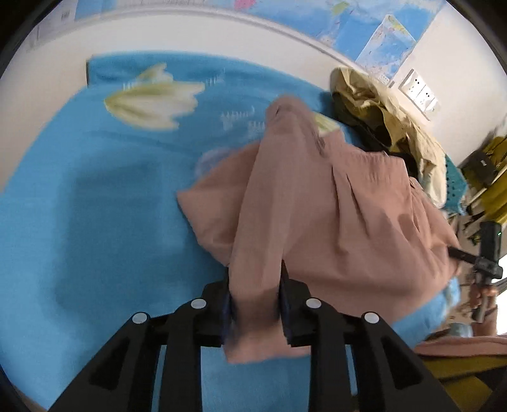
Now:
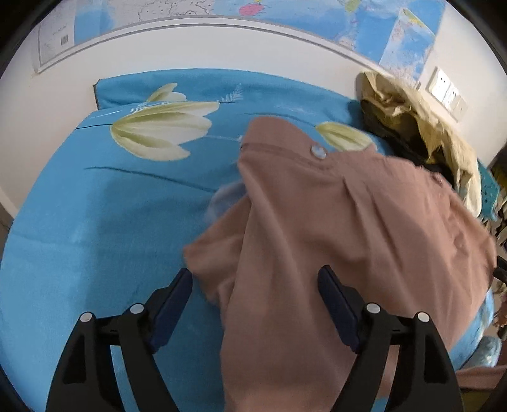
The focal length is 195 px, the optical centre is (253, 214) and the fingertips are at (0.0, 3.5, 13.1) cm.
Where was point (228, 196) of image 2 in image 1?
[212, 160]
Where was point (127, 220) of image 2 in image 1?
[122, 175]
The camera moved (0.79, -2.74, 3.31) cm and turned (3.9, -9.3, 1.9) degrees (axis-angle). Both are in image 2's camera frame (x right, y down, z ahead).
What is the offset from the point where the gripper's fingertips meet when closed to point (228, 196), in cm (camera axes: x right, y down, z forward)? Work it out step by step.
Match in image 1: (212, 160)
Lens distortion: too large to triangulate
Estimated depth: about 17.1 cm
Right of the camera = (x - centre x) * depth / focal length = (228 - 253) * 17.1 / 195 = -2.2 cm
Down from the camera = (y - centre y) * depth / focal length = (196 - 214) * 17.1 / 195 = -1.6 cm
From the fingertips = (right, down, depth) - fingertips = (-2.2, -1.6, 17.1) - (0.0, 3.5, 13.1) = (-2.2, -5.1, 4.0) cm
Would the fingertips close on that exact spot? no
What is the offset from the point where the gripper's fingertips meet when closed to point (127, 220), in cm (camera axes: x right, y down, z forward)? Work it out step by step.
Match in image 1: (122, 175)
Lens distortion: too large to triangulate
Estimated depth: about 13.9 cm
Right of the camera: about -10.7 cm
Down from the camera: about 0.5 cm
From the fingertips = (right, down, depth) - fingertips = (-10.7, 0.5, 13.9) - (0.0, 3.5, 13.1) = (-10.7, -3.0, 0.8) cm
Would the fingertips close on that exact spot? no
